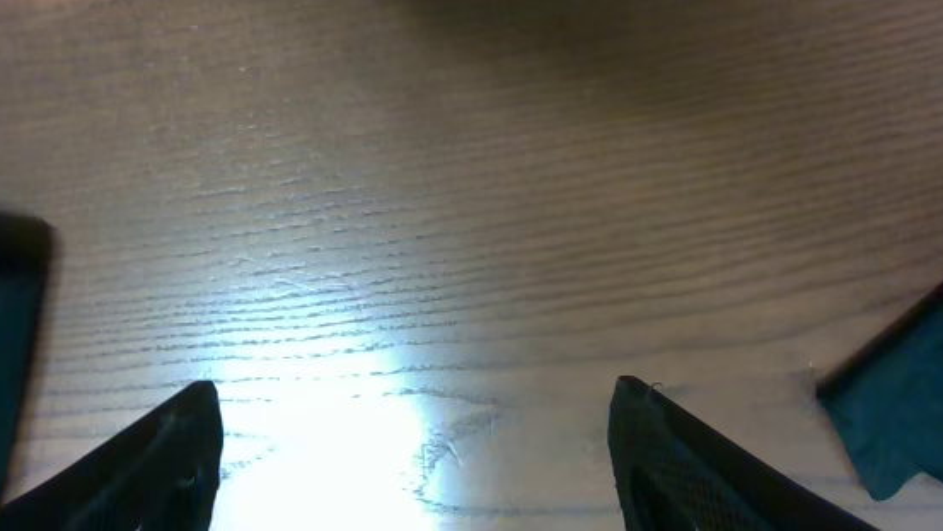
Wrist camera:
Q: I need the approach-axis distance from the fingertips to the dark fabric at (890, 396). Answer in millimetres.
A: 106 millimetres ahead.
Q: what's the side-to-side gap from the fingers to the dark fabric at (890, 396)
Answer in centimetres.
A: About 19.8 centimetres to the right, I think.
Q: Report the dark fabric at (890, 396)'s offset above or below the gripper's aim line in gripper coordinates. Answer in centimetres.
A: It's 9.0 centimetres down.
